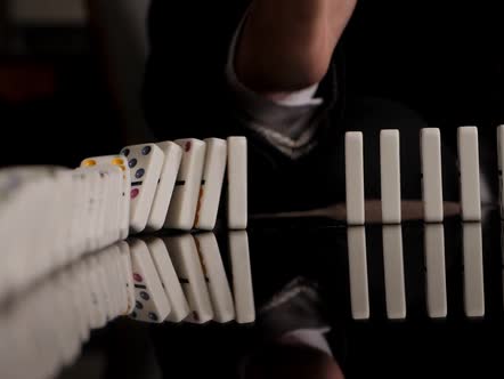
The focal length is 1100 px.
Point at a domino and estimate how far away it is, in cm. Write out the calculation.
Position in the image: (469, 174)
Opposite edges: (468, 127), (471, 220)
Span in pixels = sqrt((471 - 468)^2 + (220 - 127)^2) = 93 px
Physical span ≈ 4.7 cm
Depth = focal length * physical span / span in pixels = 1100 * 4.7 / 93 = 55.6 cm
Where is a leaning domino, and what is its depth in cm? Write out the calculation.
Position in the image: (211, 184)
Opposite edges: (204, 230), (218, 138)
Span in pixels = sqrt((218 - 204)^2 + (230 - 138)^2) = 93 px
Physical span ≈ 4.8 cm
Depth = focal length * physical span / span in pixels = 1100 * 4.8 / 93 = 56.8 cm
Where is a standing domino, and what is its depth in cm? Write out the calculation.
Position in the image: (431, 175)
Opposite edges: (430, 128), (433, 222)
Span in pixels = sqrt((433 - 430)^2 + (222 - 128)^2) = 94 px
Physical span ≈ 4.8 cm
Depth = focal length * physical span / span in pixels = 1100 * 4.8 / 94 = 56.2 cm
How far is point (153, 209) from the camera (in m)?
0.558
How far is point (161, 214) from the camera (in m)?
0.560
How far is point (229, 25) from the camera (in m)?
0.729
